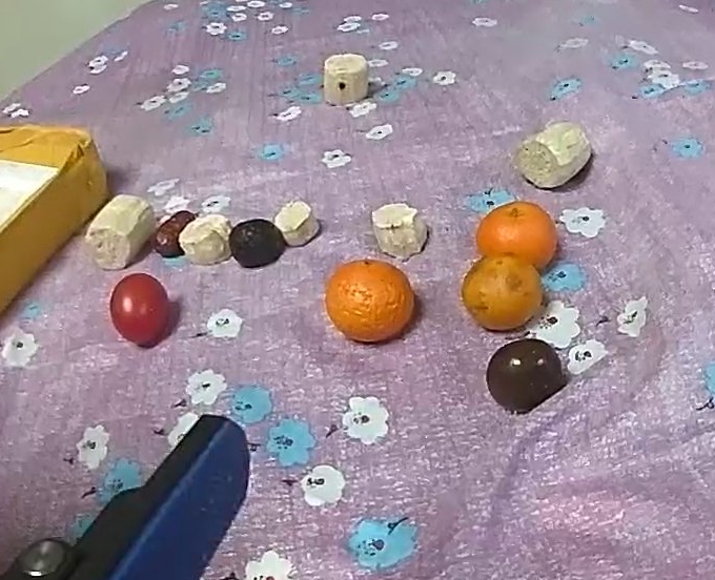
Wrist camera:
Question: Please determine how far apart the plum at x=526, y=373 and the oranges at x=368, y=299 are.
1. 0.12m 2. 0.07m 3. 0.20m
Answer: 2

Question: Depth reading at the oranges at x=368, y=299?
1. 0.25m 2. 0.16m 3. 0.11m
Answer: 1

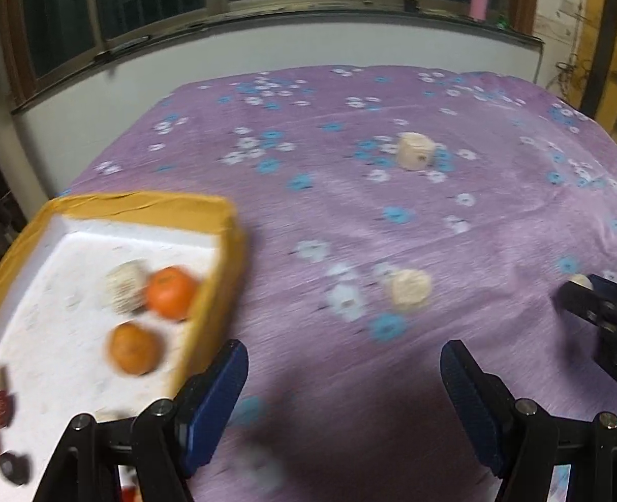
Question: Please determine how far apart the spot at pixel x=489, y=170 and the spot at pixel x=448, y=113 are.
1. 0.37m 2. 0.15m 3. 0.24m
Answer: 2

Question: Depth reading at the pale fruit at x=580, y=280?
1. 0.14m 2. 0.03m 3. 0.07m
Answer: 1

